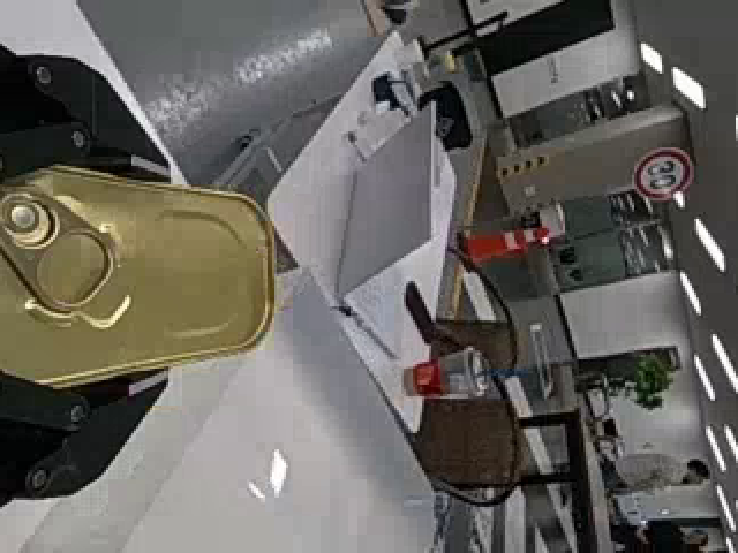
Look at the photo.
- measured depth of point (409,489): 22.7 in
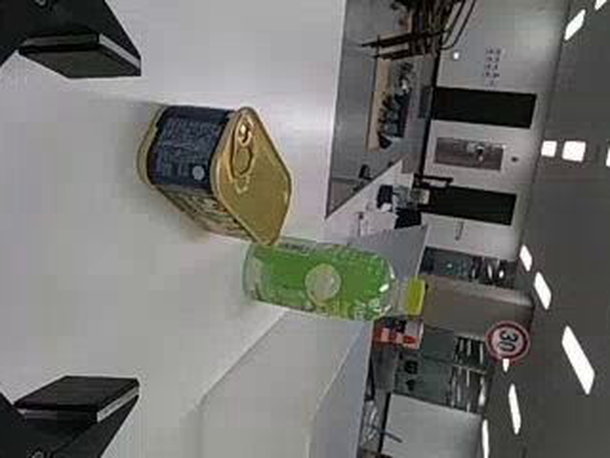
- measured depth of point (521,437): 247.5 in
